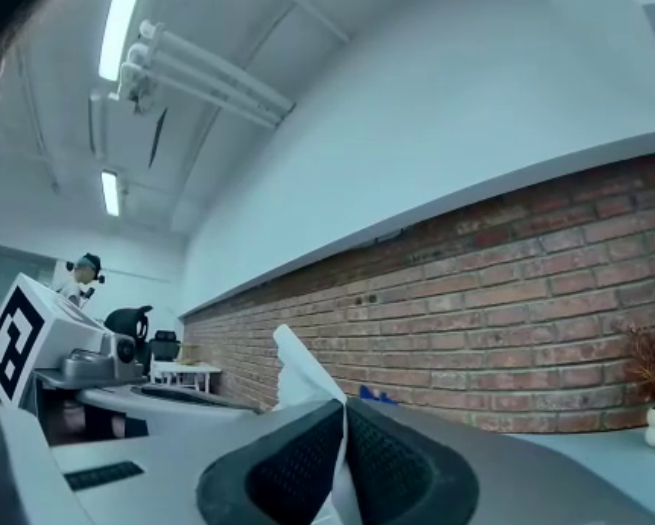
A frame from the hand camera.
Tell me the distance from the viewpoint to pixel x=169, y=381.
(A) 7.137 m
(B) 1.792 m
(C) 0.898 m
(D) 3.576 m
B
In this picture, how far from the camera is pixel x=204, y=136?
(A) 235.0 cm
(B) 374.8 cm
A
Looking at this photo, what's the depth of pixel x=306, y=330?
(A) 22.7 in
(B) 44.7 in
B
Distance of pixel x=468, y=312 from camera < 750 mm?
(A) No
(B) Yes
B
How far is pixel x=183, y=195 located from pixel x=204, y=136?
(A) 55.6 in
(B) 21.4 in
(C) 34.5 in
A
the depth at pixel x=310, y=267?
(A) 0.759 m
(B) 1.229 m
B
